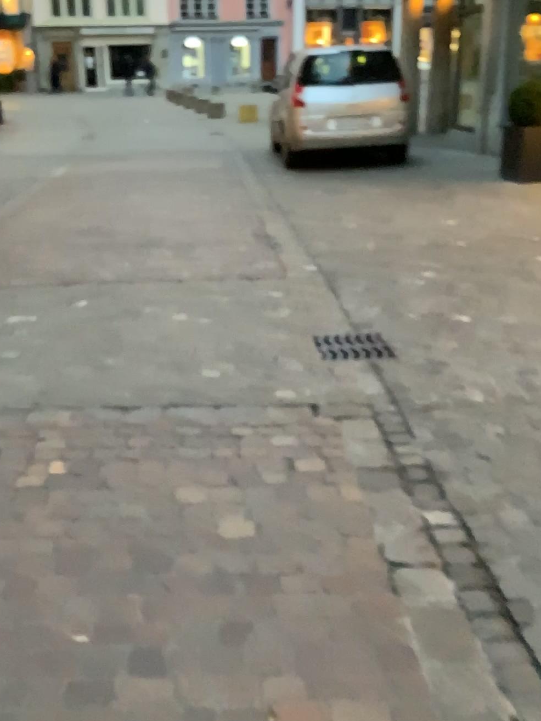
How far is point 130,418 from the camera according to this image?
3478mm

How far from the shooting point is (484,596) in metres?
2.31

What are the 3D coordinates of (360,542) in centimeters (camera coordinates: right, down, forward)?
(26, 53, 259)

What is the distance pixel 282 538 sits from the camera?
8.55 ft

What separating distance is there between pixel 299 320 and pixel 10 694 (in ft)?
10.3

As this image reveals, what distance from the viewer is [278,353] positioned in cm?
430

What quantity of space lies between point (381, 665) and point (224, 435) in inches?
55.5

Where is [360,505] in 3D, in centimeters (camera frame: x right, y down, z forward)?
(29, 46, 281)

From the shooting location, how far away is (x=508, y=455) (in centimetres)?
313

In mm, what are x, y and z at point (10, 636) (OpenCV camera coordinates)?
(-636, 678, 2131)

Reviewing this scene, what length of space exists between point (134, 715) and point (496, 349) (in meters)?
2.89

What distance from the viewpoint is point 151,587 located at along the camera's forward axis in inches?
92.4

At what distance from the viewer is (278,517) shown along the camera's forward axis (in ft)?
8.93

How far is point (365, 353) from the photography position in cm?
429

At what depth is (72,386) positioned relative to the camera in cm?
387
